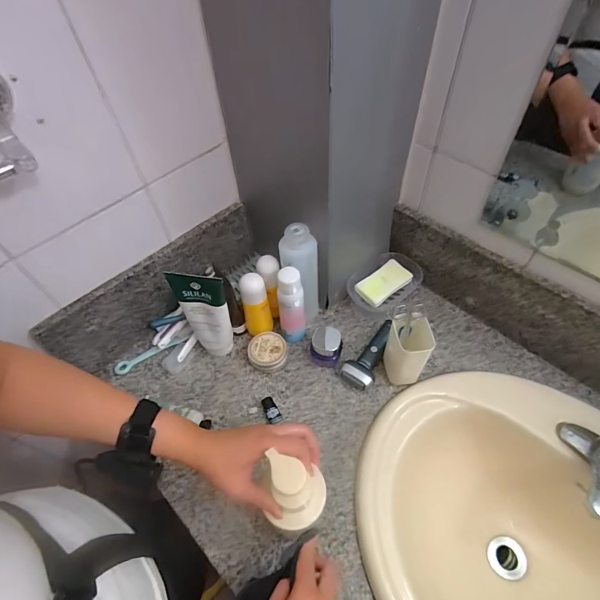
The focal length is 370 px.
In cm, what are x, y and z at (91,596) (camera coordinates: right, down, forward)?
(-16.7, 23.7, 29.6)

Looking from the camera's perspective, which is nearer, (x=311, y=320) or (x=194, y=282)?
(x=194, y=282)

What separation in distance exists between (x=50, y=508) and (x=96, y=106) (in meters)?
0.470

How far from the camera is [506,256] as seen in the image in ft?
1.938

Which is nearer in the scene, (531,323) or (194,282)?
(194,282)

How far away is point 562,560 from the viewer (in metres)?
0.566

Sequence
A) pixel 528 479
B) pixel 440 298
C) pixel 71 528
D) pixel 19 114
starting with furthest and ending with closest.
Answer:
pixel 440 298, pixel 528 479, pixel 19 114, pixel 71 528

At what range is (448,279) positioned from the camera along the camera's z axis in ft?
2.306

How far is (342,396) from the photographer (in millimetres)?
623

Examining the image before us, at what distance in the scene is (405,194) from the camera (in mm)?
671

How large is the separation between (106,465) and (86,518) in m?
0.060

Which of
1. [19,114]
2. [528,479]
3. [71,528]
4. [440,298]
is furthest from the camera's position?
[440,298]

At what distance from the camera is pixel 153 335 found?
71.0cm

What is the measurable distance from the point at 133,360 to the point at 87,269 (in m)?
0.181

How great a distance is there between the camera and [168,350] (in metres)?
0.679

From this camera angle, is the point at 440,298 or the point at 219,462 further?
the point at 440,298

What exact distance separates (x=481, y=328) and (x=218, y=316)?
18.95 inches

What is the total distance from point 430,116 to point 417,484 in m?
0.628

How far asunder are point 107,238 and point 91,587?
0.489m

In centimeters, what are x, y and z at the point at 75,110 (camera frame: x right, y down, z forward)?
(-29.6, -24.9, 48.7)

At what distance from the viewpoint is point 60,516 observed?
1.144 ft

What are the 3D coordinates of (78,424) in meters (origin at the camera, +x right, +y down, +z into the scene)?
(-0.227, 0.128, 0.380)

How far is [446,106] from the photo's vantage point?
533 millimetres
